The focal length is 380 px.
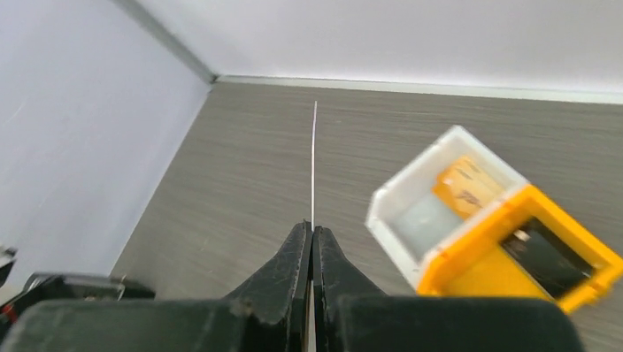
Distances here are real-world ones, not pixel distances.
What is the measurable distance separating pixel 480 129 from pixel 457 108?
5.5 centimetres

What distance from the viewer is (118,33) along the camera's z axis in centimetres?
84.4

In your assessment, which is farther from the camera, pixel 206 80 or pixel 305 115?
pixel 206 80

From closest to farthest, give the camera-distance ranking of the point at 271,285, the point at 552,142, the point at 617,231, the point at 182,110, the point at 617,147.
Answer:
the point at 271,285, the point at 617,231, the point at 617,147, the point at 552,142, the point at 182,110

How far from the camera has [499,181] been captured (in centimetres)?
47.1

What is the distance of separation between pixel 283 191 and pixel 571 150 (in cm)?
45.0

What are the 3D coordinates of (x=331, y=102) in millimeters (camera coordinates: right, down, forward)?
(39, -143, 747)

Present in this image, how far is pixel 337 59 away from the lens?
0.708 metres

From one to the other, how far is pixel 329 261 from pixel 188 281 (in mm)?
691

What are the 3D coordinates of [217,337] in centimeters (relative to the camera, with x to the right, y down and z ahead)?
(-0.8, 1.4, 3.2)

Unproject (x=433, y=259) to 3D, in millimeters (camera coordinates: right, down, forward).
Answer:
(139, 96, 432)

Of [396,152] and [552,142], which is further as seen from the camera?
[396,152]

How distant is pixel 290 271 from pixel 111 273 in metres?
0.925

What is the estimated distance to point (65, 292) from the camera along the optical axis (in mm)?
450

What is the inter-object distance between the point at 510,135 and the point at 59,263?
3.037ft

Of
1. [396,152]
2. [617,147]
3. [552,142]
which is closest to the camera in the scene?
[617,147]

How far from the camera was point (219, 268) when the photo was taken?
0.700 meters

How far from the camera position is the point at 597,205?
44.3 centimetres

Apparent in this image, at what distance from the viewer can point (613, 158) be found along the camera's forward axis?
45.7 cm

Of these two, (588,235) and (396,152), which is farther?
(396,152)

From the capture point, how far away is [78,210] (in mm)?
851

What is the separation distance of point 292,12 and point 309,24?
33 millimetres

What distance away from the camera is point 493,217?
42.0 cm
